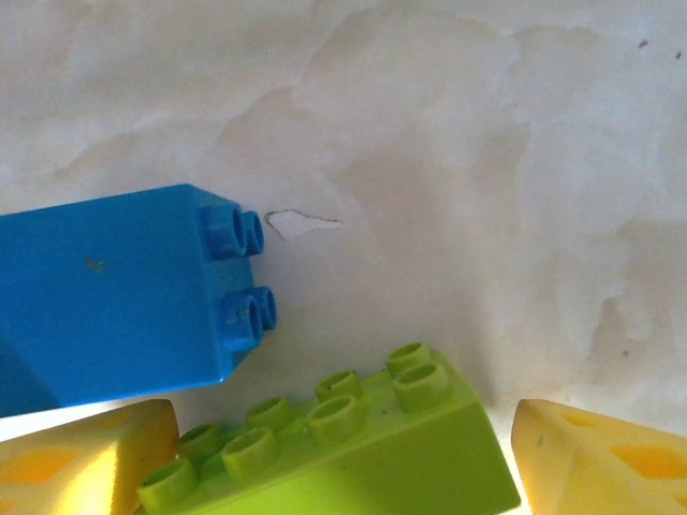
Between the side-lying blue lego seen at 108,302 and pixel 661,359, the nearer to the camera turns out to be the side-lying blue lego seen at 108,302.
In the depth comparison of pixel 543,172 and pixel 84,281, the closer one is pixel 84,281.
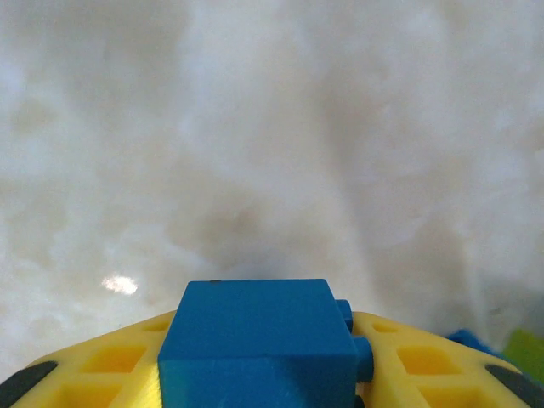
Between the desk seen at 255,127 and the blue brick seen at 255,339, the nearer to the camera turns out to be the blue brick.
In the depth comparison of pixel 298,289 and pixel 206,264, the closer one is pixel 298,289.
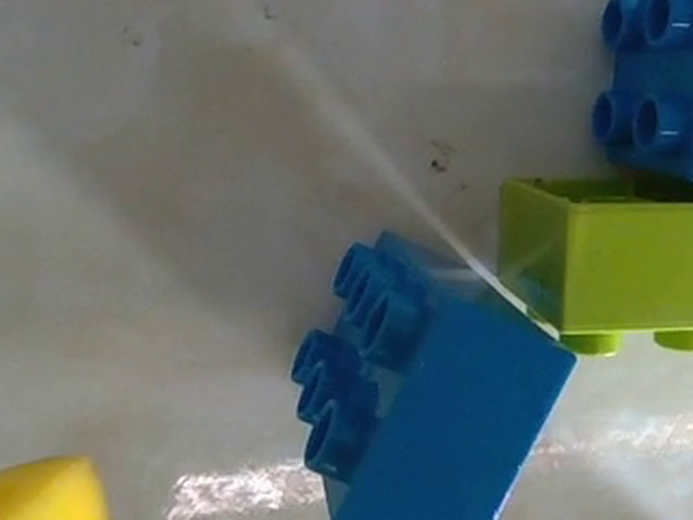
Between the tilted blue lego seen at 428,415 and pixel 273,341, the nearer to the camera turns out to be the tilted blue lego seen at 428,415.
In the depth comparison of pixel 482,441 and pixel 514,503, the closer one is pixel 482,441.
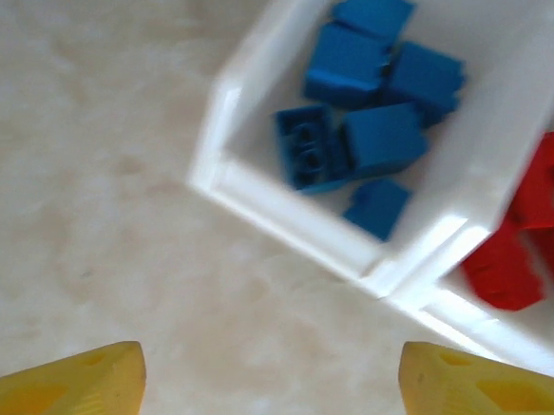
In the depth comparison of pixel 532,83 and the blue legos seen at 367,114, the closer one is pixel 532,83.
